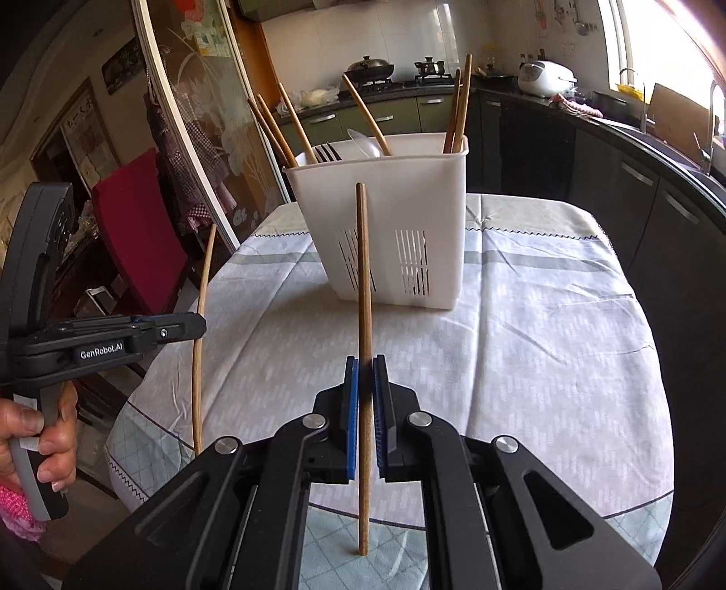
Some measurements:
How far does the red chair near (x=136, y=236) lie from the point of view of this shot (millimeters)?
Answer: 766 mm
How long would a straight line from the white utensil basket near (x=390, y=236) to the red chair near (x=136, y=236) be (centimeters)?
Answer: 102.4 cm
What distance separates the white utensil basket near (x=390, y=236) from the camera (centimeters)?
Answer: 22.2 cm
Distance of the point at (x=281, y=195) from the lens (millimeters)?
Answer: 1586 mm
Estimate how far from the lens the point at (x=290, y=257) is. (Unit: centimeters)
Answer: 39.9 cm
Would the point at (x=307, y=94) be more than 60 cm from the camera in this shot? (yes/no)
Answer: yes
